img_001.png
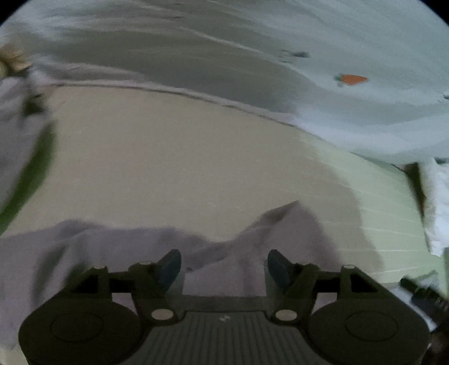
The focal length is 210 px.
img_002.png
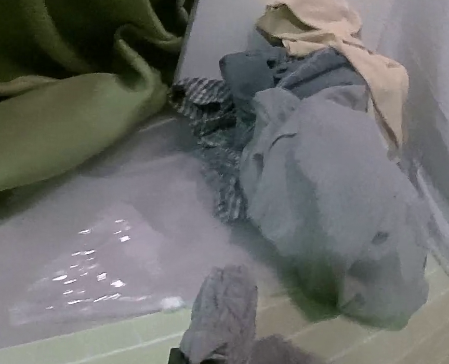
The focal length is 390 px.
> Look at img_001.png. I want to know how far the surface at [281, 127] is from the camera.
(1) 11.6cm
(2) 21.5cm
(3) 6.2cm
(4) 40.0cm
4
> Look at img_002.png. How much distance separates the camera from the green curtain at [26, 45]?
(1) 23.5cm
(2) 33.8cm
2
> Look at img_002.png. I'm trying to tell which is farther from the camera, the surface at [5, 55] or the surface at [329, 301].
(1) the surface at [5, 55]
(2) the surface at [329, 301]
2
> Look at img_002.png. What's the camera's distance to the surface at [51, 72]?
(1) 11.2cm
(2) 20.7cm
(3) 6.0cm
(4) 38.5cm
4
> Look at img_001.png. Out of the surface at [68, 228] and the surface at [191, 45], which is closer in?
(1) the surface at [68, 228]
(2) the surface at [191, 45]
1
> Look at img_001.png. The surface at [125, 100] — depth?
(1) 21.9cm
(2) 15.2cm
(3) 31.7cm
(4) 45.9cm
3
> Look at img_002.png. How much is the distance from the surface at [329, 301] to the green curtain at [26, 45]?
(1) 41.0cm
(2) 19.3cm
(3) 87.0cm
1
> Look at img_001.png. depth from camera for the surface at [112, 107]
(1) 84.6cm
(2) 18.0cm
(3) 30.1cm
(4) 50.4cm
3
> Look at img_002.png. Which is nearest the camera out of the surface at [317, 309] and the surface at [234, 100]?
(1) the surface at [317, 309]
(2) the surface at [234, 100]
1
